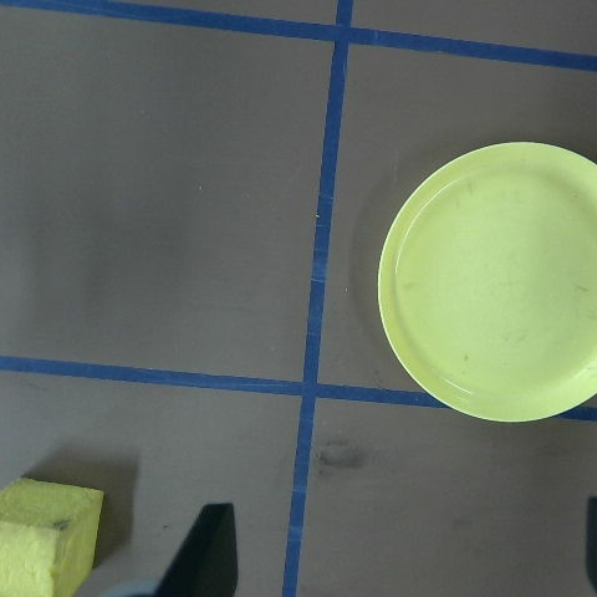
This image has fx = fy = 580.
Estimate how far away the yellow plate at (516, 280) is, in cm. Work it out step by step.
Physical span: about 18.5 cm
Opposite edges: (516, 143), (516, 421)
Span in pixels = 421 - 143 = 278 px
Distance from the camera = focal length * physical span / span in pixels = 580 * 18.5 / 278 = 38.6 cm
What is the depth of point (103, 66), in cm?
36.8
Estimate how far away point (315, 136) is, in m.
0.378
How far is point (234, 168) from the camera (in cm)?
37.9
